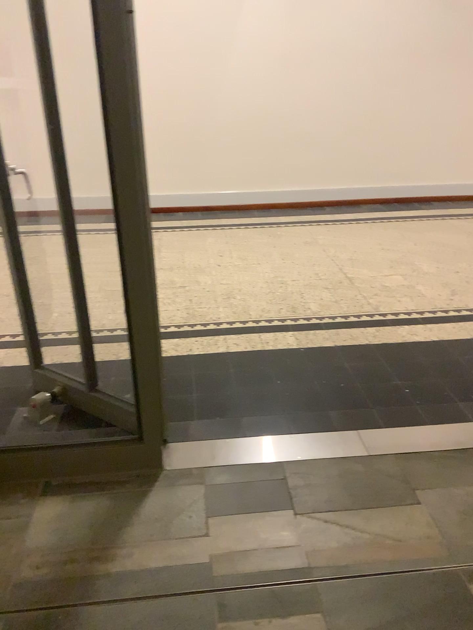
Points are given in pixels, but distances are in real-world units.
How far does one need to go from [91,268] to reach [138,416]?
0.89 metres

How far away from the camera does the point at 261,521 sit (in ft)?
5.87

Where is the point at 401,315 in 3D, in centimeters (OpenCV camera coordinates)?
(104, 4, 328)

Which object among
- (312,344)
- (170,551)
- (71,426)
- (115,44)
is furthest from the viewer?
(312,344)

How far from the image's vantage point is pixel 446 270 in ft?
13.1

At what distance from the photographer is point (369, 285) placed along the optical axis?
3.74m

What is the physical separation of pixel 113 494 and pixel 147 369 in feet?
1.56

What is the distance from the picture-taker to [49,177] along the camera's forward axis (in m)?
1.57

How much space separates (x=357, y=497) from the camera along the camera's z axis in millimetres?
1885

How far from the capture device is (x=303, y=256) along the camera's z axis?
4.34 metres

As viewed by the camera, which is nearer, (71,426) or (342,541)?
(342,541)

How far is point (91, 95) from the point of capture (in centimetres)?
149

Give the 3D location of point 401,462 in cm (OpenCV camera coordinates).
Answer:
(65, 61, 206)

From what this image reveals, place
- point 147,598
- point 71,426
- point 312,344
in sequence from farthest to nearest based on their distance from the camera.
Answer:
point 312,344, point 71,426, point 147,598

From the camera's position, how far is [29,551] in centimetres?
168

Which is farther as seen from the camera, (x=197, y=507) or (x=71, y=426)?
(x=71, y=426)

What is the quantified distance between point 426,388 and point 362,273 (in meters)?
1.59

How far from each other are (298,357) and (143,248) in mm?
1339

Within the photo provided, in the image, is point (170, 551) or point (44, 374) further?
point (44, 374)

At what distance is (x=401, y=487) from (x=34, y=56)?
185cm

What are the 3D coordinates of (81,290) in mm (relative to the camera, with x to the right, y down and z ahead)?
(-511, -59, 1732)

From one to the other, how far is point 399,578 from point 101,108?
1655 millimetres

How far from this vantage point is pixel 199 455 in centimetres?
210
